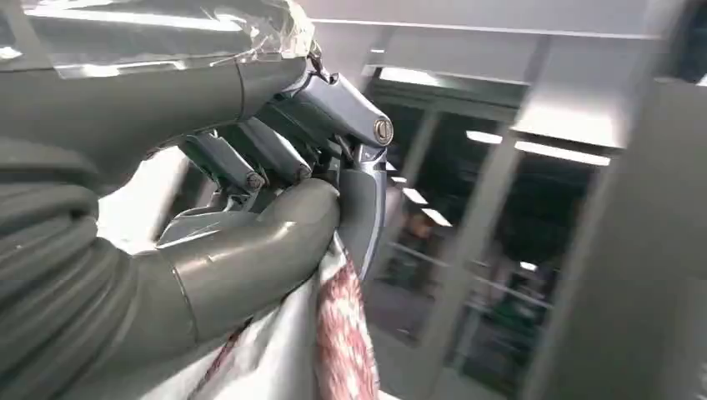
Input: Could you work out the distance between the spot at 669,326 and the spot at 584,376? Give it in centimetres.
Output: Somewhere around 4.2 cm.
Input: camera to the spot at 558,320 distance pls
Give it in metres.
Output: It's roughly 0.173 m from the lens.
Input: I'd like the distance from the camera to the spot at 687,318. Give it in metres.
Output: I'd estimate 0.153 m.
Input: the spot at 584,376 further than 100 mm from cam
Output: yes
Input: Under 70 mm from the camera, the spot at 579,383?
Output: no
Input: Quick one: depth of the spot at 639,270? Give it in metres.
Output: Its depth is about 0.164 m.
